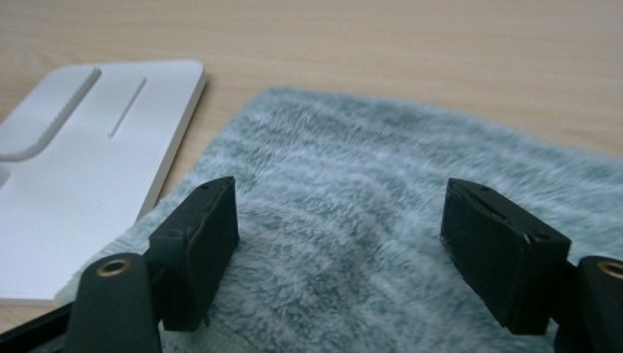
Prompt: Distance of the cloth @ (346, 183) from the lens?
Response: 13.8 cm

Prompt: At what distance from the camera does pixel (299, 265) appear?
Response: 9.9 cm

Prompt: Is pixel (520, 253) more distant from the camera than 3 cm?
Response: yep

